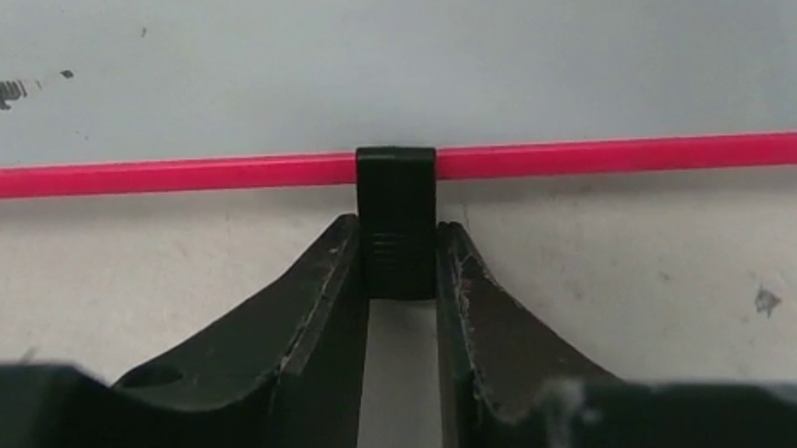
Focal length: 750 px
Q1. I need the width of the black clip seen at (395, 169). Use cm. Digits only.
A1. 1.3

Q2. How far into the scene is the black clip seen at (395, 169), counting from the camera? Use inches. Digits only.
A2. 5.2

